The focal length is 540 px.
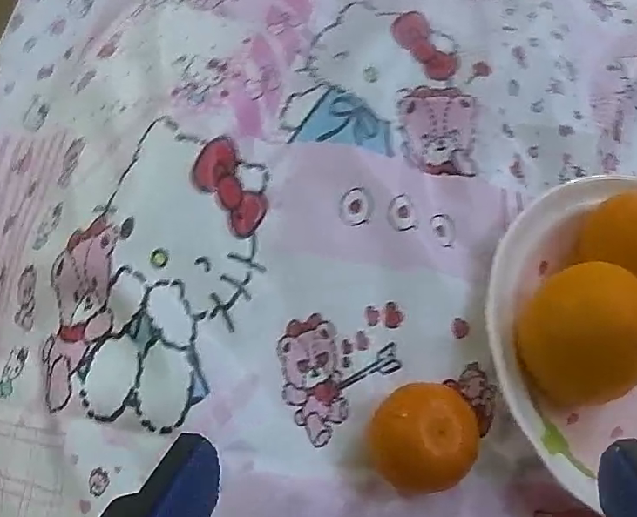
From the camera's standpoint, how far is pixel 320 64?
0.960ft

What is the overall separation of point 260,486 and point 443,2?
0.33 metres

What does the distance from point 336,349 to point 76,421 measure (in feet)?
0.37

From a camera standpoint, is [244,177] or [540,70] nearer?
[244,177]

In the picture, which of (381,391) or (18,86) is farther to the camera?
(18,86)

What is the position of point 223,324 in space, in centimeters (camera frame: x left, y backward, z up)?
(3.9, -21.8, -2.6)

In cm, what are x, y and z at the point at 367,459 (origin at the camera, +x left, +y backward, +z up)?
(-1.8, -20.7, -8.1)

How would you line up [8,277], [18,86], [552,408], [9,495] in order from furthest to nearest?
[18,86] > [8,277] > [552,408] > [9,495]

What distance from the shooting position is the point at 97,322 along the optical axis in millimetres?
210

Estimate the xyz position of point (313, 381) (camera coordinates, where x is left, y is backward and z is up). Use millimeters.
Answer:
(3, -218, -50)

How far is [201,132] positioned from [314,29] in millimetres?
114

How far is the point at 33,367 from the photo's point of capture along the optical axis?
0.21 meters

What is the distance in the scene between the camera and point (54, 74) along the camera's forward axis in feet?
0.97

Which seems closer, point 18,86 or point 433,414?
point 433,414

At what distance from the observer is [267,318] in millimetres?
225

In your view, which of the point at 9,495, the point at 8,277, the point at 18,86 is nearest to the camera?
the point at 9,495

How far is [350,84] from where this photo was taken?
0.939 ft

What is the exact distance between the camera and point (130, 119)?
254mm

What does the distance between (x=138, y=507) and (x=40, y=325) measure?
6.50 inches

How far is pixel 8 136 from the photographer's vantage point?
279 mm

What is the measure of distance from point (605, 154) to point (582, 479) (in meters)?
0.19

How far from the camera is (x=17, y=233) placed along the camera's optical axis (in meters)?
0.26

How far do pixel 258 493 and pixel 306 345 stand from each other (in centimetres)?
6.5
